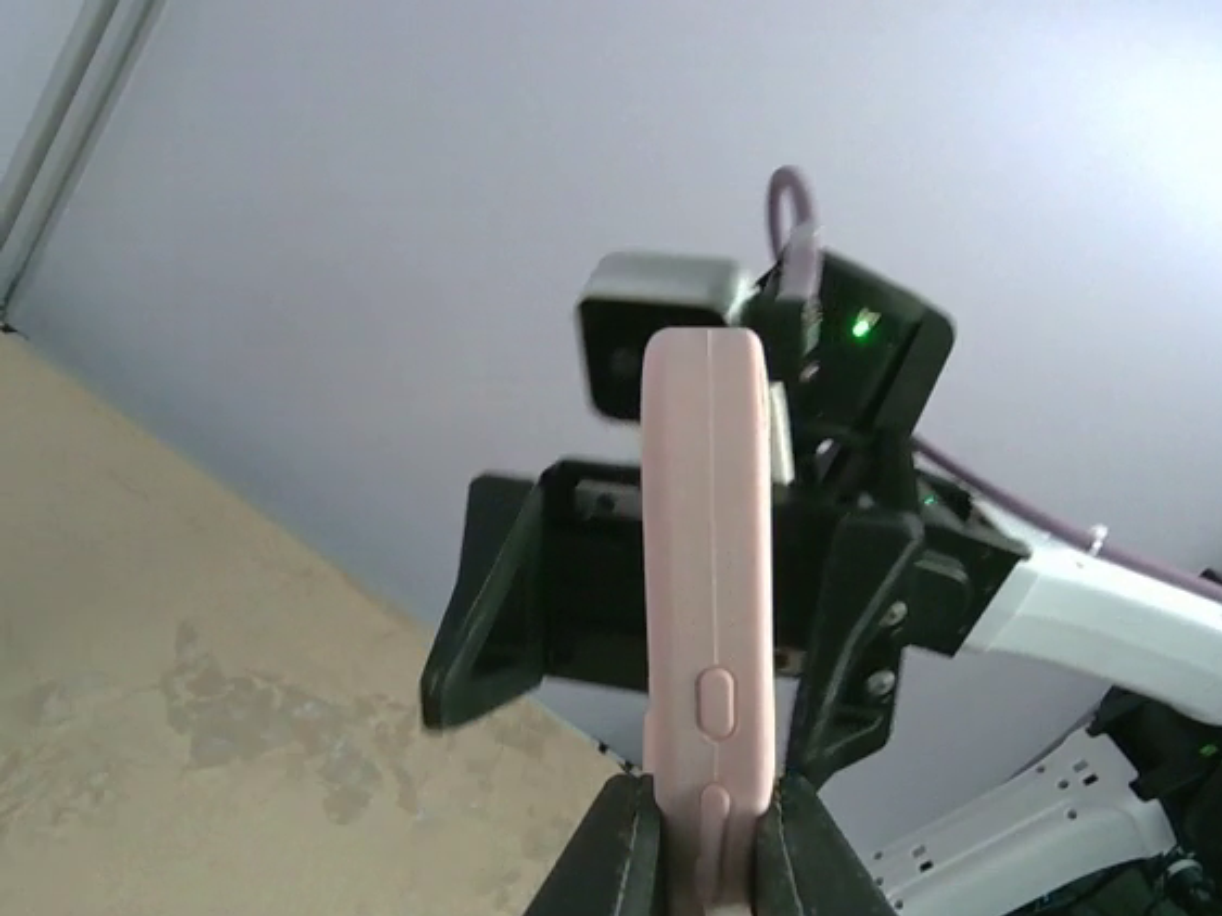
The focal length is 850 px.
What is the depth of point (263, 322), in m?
0.71
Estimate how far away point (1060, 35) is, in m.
0.62
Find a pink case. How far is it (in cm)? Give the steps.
Pixel: (706, 565)
Endpoints: (649, 685), (773, 684)
Size in pixels = √((773 - 649)² + (685 - 684)²) = 124 px
Physical size ≈ 1.2 cm
Distance from the camera = focal length · physical size / size in pixels = 850 · 1.2 / 124 = 8.2 cm
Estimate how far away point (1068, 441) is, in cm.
72.1
